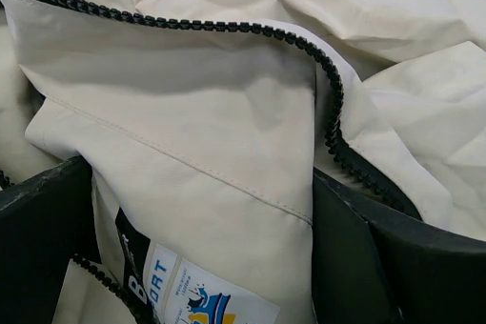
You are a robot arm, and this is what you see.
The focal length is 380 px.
gripper advance to level with the black zipper teeth at (186,23): 27 millimetres
the sewn label at (204,311) sideways distance from gripper: Right: 7 millimetres
